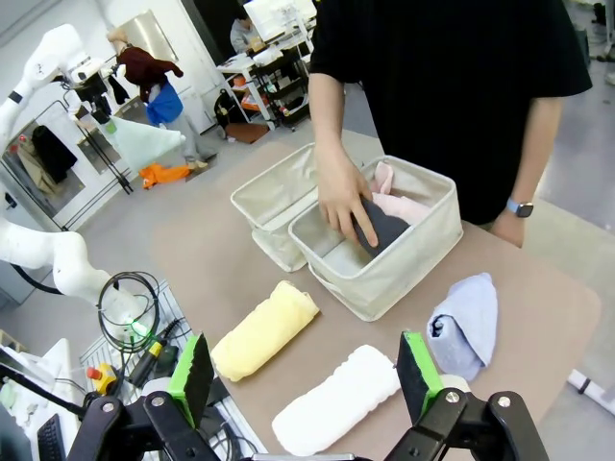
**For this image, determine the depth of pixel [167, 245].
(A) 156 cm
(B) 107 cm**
(B) 107 cm

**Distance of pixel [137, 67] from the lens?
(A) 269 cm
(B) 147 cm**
(A) 269 cm

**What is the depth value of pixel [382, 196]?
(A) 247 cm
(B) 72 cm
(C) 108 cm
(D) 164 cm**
(B) 72 cm

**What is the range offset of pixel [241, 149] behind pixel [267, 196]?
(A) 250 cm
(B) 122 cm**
(A) 250 cm

